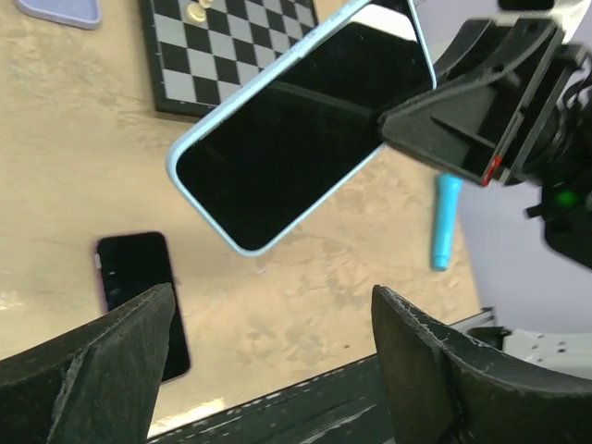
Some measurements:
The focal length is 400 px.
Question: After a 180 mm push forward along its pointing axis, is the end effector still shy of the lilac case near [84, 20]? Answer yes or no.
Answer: Yes

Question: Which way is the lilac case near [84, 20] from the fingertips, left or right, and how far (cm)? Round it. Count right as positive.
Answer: -21

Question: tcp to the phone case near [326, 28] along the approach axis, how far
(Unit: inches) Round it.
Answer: 4

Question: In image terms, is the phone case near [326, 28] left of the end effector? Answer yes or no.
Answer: No

